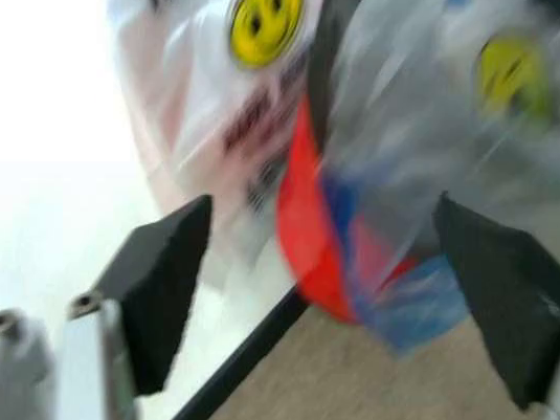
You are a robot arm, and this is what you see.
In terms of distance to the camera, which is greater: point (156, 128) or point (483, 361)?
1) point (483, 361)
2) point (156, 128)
1
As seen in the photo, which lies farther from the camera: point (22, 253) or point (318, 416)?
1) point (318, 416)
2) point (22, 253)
1
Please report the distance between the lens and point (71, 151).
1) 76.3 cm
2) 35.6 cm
2
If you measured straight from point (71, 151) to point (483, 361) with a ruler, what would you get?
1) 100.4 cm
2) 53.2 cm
2
